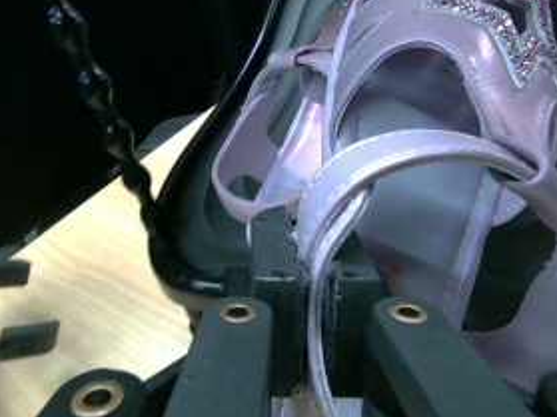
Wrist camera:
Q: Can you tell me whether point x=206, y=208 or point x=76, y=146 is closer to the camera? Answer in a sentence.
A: Looking at point x=206, y=208 and point x=76, y=146, the camera sits closer to point x=206, y=208.
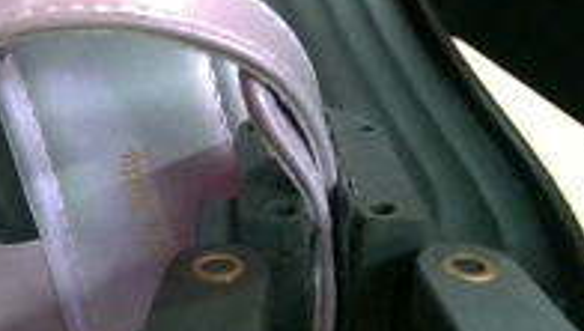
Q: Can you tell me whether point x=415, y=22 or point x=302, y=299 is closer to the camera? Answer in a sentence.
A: Looking at point x=415, y=22 and point x=302, y=299, the camera sits closer to point x=302, y=299.
